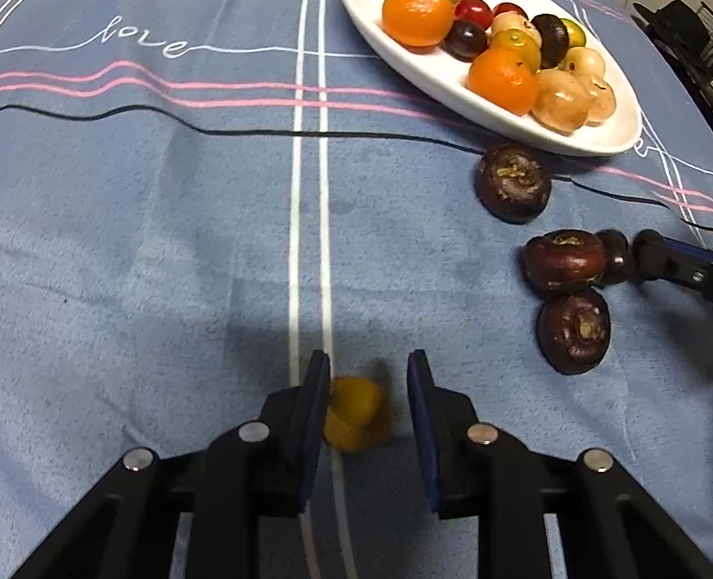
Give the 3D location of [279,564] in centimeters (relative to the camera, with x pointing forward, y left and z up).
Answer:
(11.3, 2.9, -10.2)

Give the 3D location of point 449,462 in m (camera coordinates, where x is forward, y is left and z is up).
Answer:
(0.074, -0.019, -0.037)

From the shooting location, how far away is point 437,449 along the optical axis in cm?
7.7

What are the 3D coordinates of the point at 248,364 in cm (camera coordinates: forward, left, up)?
(14.0, 4.0, -2.9)

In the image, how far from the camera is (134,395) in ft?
0.410

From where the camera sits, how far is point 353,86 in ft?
0.657

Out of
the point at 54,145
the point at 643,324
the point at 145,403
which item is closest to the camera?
the point at 145,403

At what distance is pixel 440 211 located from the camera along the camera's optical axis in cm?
18.5

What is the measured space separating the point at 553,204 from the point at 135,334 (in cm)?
22.4

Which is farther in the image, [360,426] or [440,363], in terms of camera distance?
[440,363]

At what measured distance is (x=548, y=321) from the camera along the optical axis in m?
0.163

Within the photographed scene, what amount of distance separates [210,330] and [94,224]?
0.241 ft

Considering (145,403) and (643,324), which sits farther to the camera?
(643,324)

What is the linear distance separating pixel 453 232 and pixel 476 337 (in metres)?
0.053

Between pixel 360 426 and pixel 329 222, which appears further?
pixel 329 222

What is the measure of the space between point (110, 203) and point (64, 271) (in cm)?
3.7

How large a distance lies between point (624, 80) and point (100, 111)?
0.395 metres

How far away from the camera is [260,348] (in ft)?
0.470

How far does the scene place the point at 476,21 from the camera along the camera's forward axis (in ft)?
0.747

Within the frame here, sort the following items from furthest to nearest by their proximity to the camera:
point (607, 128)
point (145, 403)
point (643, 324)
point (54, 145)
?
point (607, 128) > point (643, 324) > point (54, 145) > point (145, 403)

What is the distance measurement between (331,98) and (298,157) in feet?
0.148

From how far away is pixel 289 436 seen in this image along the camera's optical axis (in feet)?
0.273

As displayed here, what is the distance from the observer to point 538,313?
175 mm
